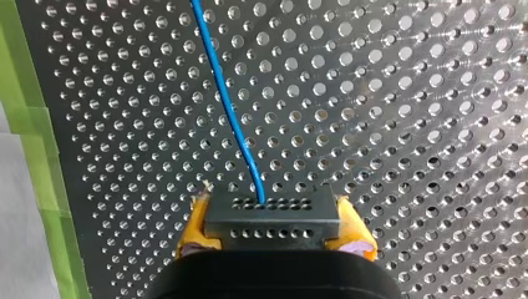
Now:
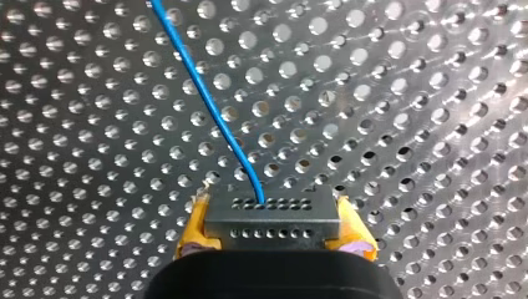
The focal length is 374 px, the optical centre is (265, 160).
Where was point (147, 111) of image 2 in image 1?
[257, 131]
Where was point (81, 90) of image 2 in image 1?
[208, 109]
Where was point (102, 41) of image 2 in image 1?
[233, 75]
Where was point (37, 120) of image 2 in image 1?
[169, 127]
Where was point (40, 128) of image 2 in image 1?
[169, 134]
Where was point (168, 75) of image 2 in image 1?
[279, 105]
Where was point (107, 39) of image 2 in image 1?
[237, 74]
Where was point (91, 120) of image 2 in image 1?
[211, 132]
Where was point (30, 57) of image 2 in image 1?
[173, 80]
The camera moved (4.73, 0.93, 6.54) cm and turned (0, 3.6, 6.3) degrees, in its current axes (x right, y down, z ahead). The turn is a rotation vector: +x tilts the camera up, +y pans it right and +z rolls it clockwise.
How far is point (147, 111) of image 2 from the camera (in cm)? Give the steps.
Match in image 1: (257, 131)
Lens distortion: small
With the camera's turn undone = (257, 131) rotated by (0, -3.6, -6.3) degrees = (230, 133)
Parallax in x = 230 - 147 = 83 px
Pixels from centre = 230 - 265 = -35 px
Depth = (focal length * move right - pixels from centre * move ahead) / parallax = (374 * 4.73 - (-35) * 6.54) / 83 = (1769.02 - (-228.9)) / 83 = 1997.92 / 83 = 24.1 cm
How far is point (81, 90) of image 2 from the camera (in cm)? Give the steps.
Match in image 1: (208, 109)
Lens distortion: small
With the camera's turn undone = (208, 109) rotated by (0, -3.6, -6.3) degrees = (178, 116)
Parallax in x = 178 - 81 = 97 px
Pixels from centre = 178 - 265 = -87 px
Depth = (focal length * move right - pixels from centre * move ahead) / parallax = (374 * 4.73 - (-87) * 6.54) / 97 = (1769.02 - (-568.98)) / 97 = 2338 / 97 = 24.1 cm
